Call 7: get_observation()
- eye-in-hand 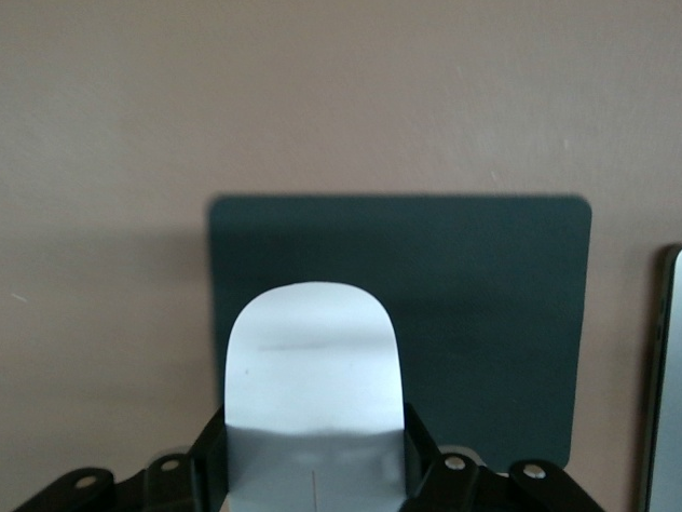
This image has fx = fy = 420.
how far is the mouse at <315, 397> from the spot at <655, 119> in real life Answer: That's roughly 204 mm.
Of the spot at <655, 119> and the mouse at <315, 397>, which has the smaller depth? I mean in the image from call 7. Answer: That's the mouse at <315, 397>.
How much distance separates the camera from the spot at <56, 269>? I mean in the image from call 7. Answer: Looks like 227 mm.
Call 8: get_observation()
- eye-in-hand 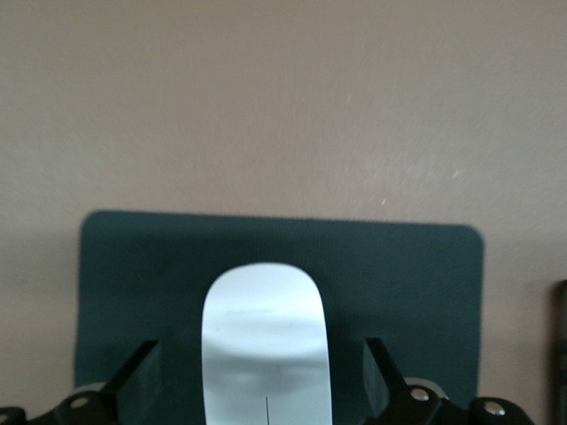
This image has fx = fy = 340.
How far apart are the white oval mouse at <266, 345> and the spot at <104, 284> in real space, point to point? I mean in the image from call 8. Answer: ~86 mm
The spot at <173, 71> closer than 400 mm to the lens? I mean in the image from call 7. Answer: Yep
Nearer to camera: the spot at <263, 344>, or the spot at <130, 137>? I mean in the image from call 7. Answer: Going with the spot at <263, 344>.
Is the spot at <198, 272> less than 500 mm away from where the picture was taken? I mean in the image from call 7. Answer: Yep
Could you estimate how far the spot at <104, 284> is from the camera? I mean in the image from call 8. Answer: I'd say 170 mm.
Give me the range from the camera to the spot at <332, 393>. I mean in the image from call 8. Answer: I'd estimate 172 mm.
